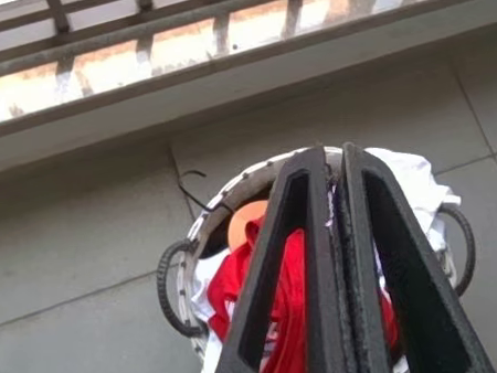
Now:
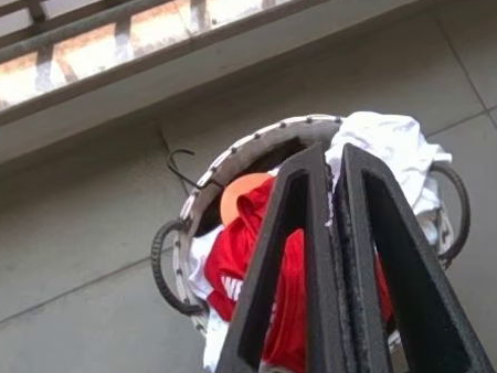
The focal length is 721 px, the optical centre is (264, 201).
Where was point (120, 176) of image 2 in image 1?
[127, 190]
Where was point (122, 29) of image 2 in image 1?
[143, 46]
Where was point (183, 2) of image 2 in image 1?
[206, 25]
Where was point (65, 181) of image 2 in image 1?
[71, 191]
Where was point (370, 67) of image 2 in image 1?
[382, 103]
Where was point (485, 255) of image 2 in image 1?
[485, 297]
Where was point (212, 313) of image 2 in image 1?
[212, 336]
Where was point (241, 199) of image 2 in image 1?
[249, 225]
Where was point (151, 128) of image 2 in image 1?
[161, 145]
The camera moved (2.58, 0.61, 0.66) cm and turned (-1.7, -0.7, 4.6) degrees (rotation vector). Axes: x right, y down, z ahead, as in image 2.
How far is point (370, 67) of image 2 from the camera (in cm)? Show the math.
Same point in image 1: (382, 103)
Lens distortion: small
Without the rotation = (382, 103) rotated by (1.7, 0.7, -4.6) degrees = (382, 71)
Disparity in x = 382 − 370 = 12 px
Pixels from centre = 382 − 264 = 118 px
Depth = (focal length × move right − pixels from centre × move ahead) / disparity = (721 × 2.58 − 118 × 0.66) / 12 = (1860.18 − 77.88) / 12 = 1782.3 / 12 = 148.5 cm
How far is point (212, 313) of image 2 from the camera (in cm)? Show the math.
Same point in image 1: (212, 336)
Lens distortion: small
Without the rotation = (212, 336) rotated by (1.7, 0.7, -4.6) degrees = (231, 317)
Disparity in x = 231 − 212 = 19 px
Pixels from centre = 231 − 264 = -33 px
Depth = (focal length × move right − pixels from centre × move ahead) / disparity = (721 × 2.58 − (-33) × 0.66) / 19 = (1860.18 − (-21.78)) / 19 = 1881.96 / 19 = 99.1 cm
